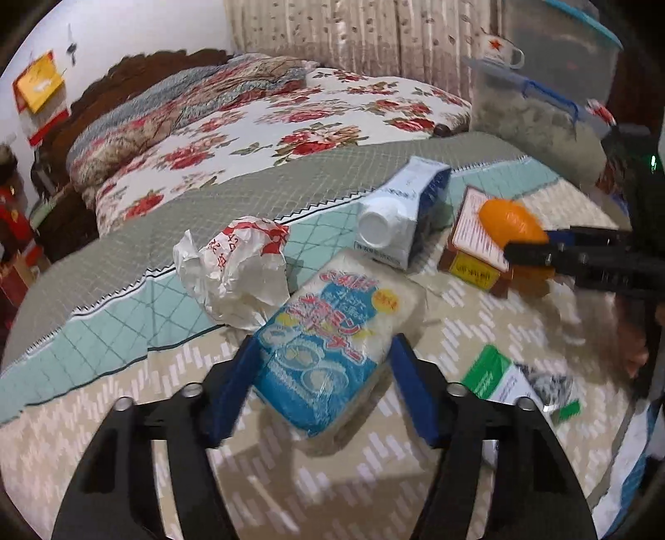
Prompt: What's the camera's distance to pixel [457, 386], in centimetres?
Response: I'd say 7.3 centimetres.

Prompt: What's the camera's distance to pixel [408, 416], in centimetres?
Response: I'd say 12.1 centimetres.

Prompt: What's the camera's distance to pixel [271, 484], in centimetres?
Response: I'd say 9.9 centimetres.

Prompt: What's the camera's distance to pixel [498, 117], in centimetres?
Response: I'd say 44.8 centimetres.

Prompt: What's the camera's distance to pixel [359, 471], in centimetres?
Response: I'd say 10.4 centimetres.

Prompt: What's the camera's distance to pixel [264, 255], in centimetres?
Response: I'd say 14.3 centimetres.

